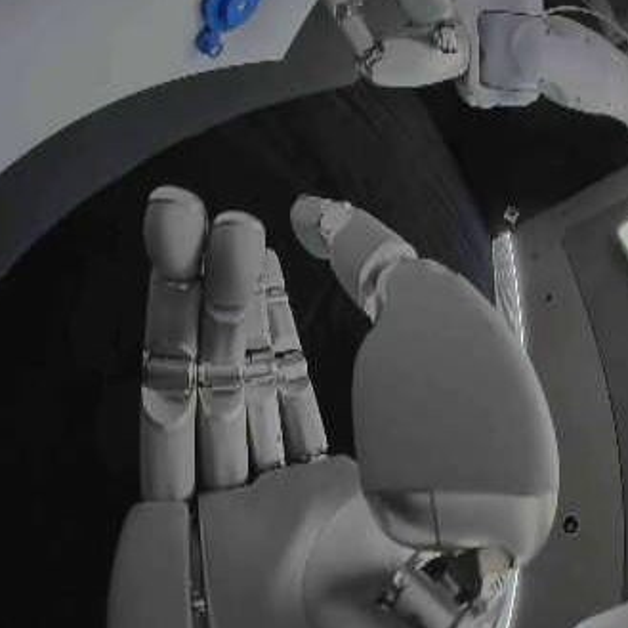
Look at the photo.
The camera sees the spot at (x=111, y=155) at a depth of 19.1cm.
Between the spot at (x=512, y=298) and the spot at (x=262, y=44), the object deeper in the scene is the spot at (x=512, y=298).
Measured in 3D, the distance from the spot at (x=512, y=298) to the spot at (x=147, y=60) is 307.0cm.
The distance from the camera to the spot at (x=147, y=60) is 14.4cm.
The Euclidean distance from the spot at (x=510, y=163) to the spot at (x=262, y=44) measures 312.4cm.
The spot at (x=207, y=119) is at a depth of 29.3cm.
The actual distance between the spot at (x=111, y=155) and the spot at (x=207, y=119) is close to 14.4cm.
Of the spot at (x=510, y=163) and the spot at (x=207, y=73), the camera is closer to the spot at (x=207, y=73).
